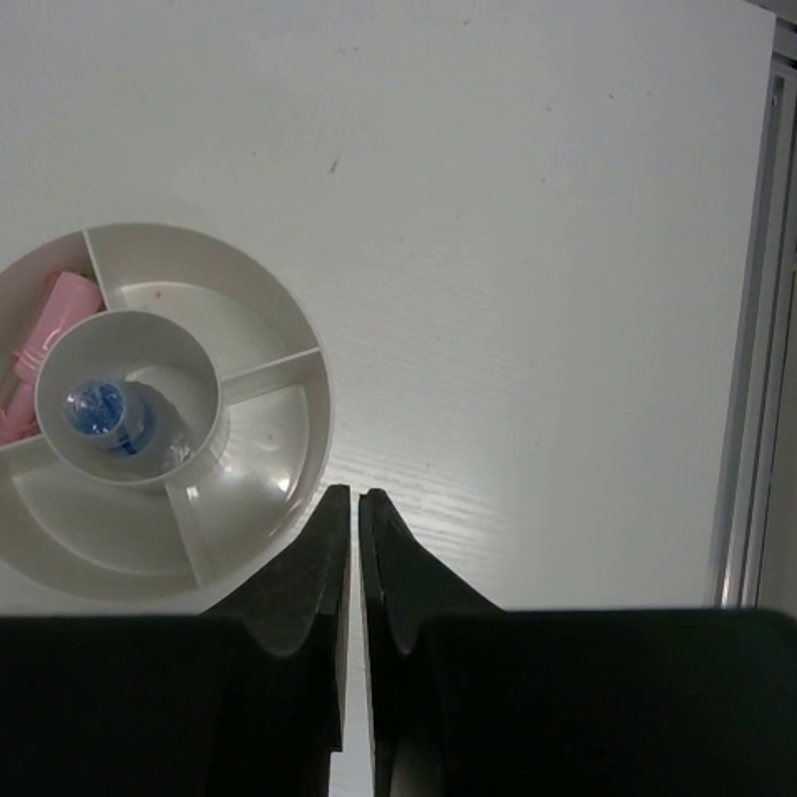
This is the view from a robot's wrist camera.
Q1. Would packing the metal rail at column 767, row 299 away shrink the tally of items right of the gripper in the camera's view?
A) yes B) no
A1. A) yes

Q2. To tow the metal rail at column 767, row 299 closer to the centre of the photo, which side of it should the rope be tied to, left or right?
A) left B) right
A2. A) left

